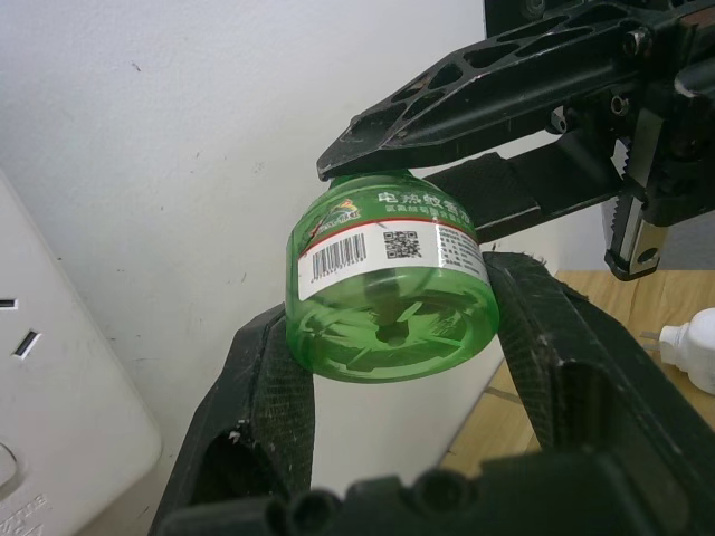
Give me the direct distance from the spot at (x=114, y=78) to the spot at (x=670, y=172).
A. 59 mm B. 326 mm C. 184 mm D. 104 mm
C
Need to know if the spot at (x=642, y=164) is further from the camera than the spot at (x=114, y=78).
A. No B. Yes
A
Estimate how far from the lens the spot at (x=350, y=210) is.
A. 83 mm B. 303 mm C. 43 mm D. 158 mm
A
Camera distance of the spot at (x=392, y=227)?
A. 38 mm B. 79 mm
B
Looking at this photo, what's the depth of the spot at (x=513, y=83)?
A. 166 mm B. 90 mm
B
What's the range from the camera to the spot at (x=332, y=149)?
A. 53 mm B. 98 mm C. 16 mm D. 29 mm
B
Distance from the spot at (x=332, y=149) to the spot at (x=513, y=83)?
A. 21 mm B. 40 mm
B
Please report the distance between the lens and the spot at (x=670, y=172).
A. 40 mm B. 103 mm C. 25 mm D. 64 mm
B
